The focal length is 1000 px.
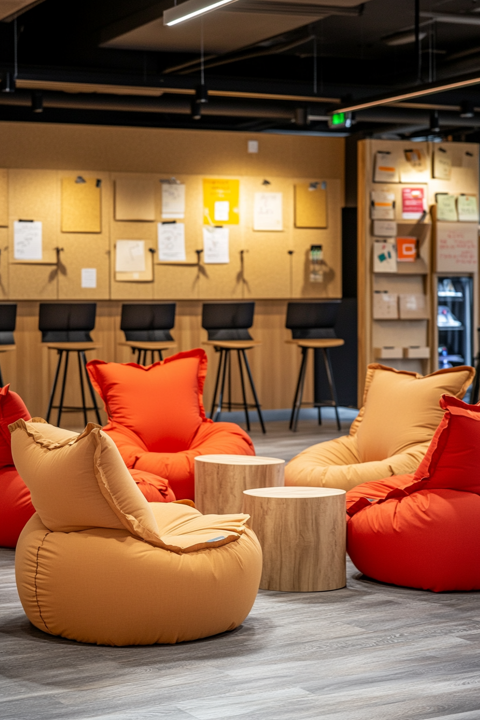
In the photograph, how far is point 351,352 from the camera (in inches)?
431

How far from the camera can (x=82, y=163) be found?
1004 cm

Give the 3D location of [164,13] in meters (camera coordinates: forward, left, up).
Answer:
(6.81, 0.52, 2.36)

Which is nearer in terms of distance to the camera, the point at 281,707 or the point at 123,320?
the point at 281,707

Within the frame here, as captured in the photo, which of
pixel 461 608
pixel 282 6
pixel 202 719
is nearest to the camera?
pixel 202 719

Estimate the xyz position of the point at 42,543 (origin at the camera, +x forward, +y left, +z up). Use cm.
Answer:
(360, 71, -66)

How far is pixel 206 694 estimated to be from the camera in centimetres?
300

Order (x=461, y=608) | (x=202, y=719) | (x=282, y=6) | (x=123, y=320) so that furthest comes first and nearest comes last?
(x=123, y=320)
(x=282, y=6)
(x=461, y=608)
(x=202, y=719)

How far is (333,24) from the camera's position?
984 cm

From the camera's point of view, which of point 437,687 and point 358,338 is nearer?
point 437,687

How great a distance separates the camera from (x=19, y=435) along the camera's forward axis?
372 centimetres

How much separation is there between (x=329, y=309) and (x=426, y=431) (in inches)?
189

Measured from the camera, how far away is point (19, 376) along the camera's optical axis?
9899mm

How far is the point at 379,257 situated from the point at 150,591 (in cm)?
771

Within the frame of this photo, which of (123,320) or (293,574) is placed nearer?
(293,574)

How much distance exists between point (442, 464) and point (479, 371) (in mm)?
4667

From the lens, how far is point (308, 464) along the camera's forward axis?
17.4ft

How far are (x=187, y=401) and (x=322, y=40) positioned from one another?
19.4 ft

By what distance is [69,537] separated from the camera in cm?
356

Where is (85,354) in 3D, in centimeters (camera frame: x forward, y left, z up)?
(1024, 158, 6)

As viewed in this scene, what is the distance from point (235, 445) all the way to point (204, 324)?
13.3 ft

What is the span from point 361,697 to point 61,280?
24.5 ft

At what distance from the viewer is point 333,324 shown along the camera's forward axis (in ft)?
32.3
